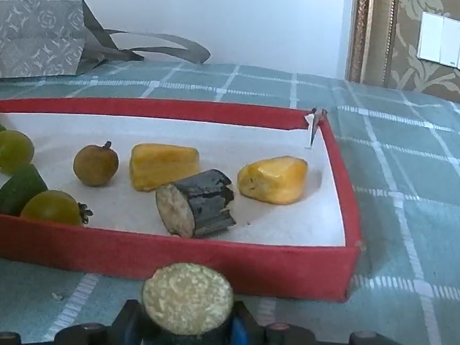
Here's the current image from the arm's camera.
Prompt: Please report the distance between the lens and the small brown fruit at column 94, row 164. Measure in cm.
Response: 26.5 centimeters.

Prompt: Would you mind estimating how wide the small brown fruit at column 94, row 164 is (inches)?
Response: 1.3 inches.

